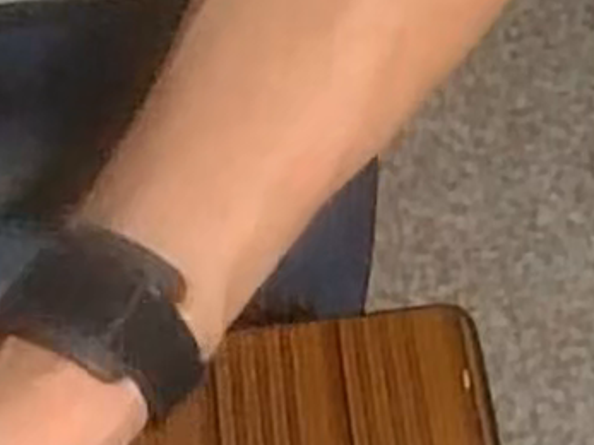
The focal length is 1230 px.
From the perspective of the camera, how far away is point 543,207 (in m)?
1.396

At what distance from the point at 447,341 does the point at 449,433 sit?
0.135 feet

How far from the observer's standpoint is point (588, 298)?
1327 millimetres

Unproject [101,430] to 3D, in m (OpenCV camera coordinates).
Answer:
(-0.047, 0.051, 0.313)

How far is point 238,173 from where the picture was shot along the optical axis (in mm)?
348

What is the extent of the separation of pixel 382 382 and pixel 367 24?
184 millimetres

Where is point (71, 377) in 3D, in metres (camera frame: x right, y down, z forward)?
(-0.054, 0.038, 0.310)

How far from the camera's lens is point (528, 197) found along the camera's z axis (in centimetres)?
140.3

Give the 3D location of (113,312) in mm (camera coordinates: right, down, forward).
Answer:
(-45, 23, 320)

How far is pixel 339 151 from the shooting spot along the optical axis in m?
0.354

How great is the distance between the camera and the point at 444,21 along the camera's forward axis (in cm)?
36.8

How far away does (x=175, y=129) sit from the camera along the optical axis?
357mm

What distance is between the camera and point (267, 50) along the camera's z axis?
14.20 inches

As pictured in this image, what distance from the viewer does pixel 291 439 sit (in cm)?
48.5
